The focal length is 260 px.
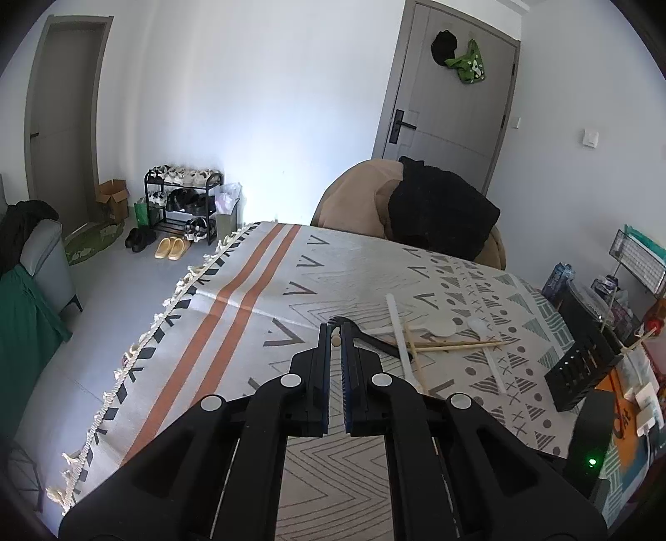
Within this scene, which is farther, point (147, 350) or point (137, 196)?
point (137, 196)

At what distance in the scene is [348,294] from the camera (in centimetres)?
36.3

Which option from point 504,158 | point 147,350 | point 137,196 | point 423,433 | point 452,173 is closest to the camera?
point 423,433

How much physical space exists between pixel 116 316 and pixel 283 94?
5.491ft

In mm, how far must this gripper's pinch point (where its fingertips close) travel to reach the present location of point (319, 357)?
38

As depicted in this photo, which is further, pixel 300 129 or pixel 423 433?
pixel 300 129

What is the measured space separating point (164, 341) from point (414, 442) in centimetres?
27.3

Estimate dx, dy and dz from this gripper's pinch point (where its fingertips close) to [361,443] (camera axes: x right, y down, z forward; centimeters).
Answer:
(2.7, 12.5, 6.0)

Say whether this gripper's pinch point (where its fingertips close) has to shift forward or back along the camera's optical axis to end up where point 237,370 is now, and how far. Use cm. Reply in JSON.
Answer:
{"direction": "forward", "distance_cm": 10.1}

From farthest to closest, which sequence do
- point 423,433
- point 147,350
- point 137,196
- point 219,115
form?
1. point 137,196
2. point 219,115
3. point 147,350
4. point 423,433

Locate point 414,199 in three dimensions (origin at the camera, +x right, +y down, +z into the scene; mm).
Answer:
(192, -157, 567)

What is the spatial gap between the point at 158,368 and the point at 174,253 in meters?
1.588

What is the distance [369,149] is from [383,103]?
1.086 feet

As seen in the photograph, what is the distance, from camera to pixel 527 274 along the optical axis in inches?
42.23

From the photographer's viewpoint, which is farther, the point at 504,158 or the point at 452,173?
the point at 504,158

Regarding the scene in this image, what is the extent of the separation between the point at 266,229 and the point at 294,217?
1378mm

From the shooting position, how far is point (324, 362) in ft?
0.296

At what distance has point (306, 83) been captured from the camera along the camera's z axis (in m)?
1.318

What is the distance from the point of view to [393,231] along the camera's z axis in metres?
0.601

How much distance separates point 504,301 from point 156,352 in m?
0.573

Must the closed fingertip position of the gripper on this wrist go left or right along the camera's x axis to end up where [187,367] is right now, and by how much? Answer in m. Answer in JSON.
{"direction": "left", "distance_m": 0.147}

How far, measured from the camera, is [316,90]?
1.345 meters

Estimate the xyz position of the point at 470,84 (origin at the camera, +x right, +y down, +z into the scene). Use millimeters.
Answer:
(913, -1204, 1191)

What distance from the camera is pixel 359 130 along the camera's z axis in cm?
147.4

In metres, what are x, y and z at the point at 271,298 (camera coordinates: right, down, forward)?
(-0.078, 0.041, 0.317)

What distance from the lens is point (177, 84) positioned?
1.275 meters

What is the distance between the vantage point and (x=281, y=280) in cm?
36.6
